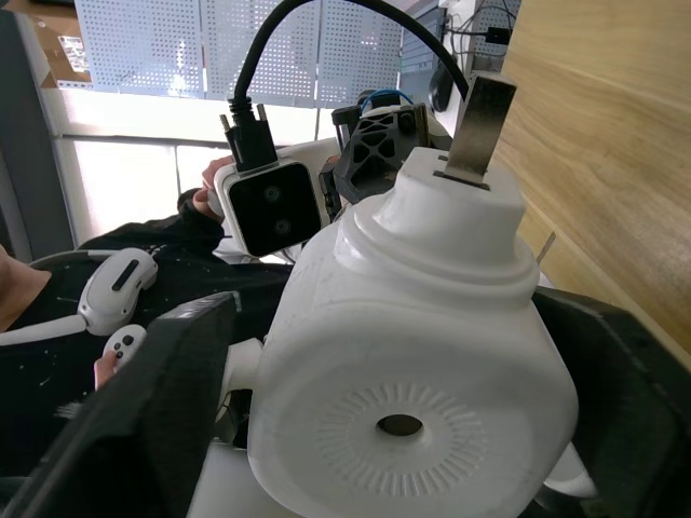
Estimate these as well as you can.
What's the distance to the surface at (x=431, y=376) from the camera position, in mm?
around 71 mm

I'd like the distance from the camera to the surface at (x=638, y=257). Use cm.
around 30.9 cm

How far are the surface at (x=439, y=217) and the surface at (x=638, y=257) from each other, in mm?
around 312 mm

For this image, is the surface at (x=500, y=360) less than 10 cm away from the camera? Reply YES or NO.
YES

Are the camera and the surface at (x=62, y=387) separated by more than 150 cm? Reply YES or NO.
NO

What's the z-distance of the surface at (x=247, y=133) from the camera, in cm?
around 18.8 cm

